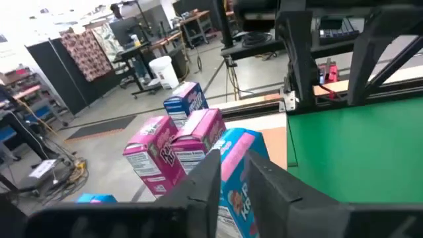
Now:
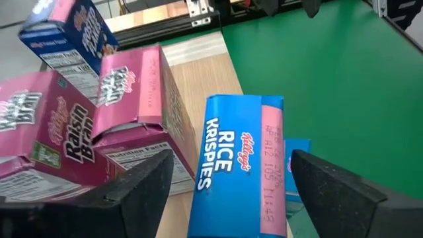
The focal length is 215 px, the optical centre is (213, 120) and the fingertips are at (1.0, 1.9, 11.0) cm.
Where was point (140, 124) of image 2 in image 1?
[192, 137]
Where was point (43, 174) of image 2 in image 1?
[149, 157]
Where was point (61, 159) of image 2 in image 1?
[157, 154]
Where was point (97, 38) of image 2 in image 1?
[198, 108]
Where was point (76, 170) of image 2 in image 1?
[162, 164]
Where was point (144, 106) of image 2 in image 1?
[196, 130]
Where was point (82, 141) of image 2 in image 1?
[170, 153]
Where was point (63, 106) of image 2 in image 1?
[167, 132]
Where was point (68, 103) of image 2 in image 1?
[170, 133]
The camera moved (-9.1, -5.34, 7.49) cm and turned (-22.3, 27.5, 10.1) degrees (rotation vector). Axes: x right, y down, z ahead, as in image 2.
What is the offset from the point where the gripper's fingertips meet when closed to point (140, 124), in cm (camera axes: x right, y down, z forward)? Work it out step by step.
In image 1: (192, 137)
Lens distortion: small
With the camera's turn undone = (192, 137) rotated by (22.3, -27.5, -10.1) degrees = (64, 60)
Shift in x = 64 - 140 = -76 px
Pixels from centre = 64 - 213 = -149 px
Depth = (focal length × move right - pixels from centre × move ahead) / shift = (215 × (-9.1) - (-149) × 7.49) / (-76) = (-1956.5 - (-1116.01)) / (-76) = -840.49 / (-76) = 11.1 cm
Right of the camera = (x - centre x) × depth / focal length = (140 - 213) × 11.1 / 215 = -3.8 cm
Down from the camera = (y - centre y) × depth / focal length = (124 - 120) × 11.1 / 215 = 0.2 cm
From the fingertips = (right, down, depth) - fingertips = (-3.8, 0.2, 11.1) - (1.0, 1.9, 11.0) = (-4.8, -1.7, 0.1) cm
Between the fingers? maybe
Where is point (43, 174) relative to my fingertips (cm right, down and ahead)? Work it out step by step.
In image 1: (149, 157)
Lens distortion: small
With the camera's turn undone = (149, 157) rotated by (22.3, -27.5, -10.1) degrees = (7, 95)
Shift in y = 95 - 174 = -79 px
Pixels from centre = 95 - 120 = -25 px
Depth = (focal length × move down - pixels from centre × move ahead) / shift = (215 × (-5.34) - (-25) × 7.49) / (-79) = (-1148.1 - (-187.25)) / (-79) = -960.85 / (-79) = 12.2 cm
Right of the camera ≈ -9.8 cm
Down from the camera ≈ 3.1 cm
From the fingertips = (right, down, depth) - fingertips = (-9.8, 3.1, 12.2) - (1.0, 1.9, 11.0) = (-10.8, 1.2, 1.2) cm
Between the fingers? no
